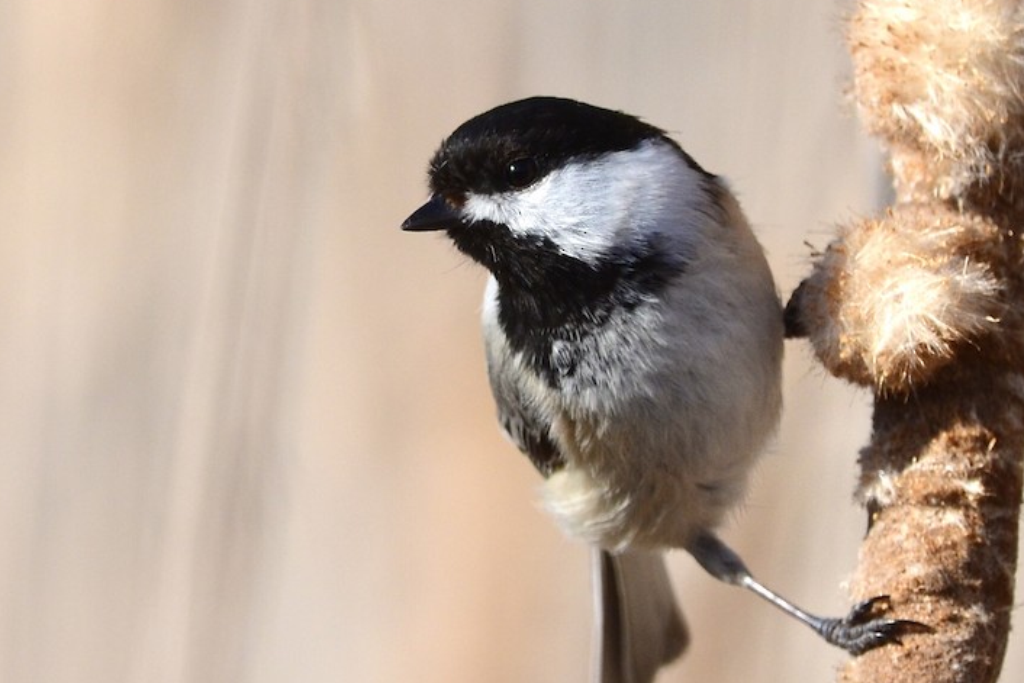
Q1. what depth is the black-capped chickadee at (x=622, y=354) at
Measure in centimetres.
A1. 36.9 cm

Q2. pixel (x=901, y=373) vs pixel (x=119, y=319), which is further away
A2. pixel (x=119, y=319)

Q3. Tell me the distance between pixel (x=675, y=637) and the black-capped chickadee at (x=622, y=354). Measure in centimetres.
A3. 7.7 cm

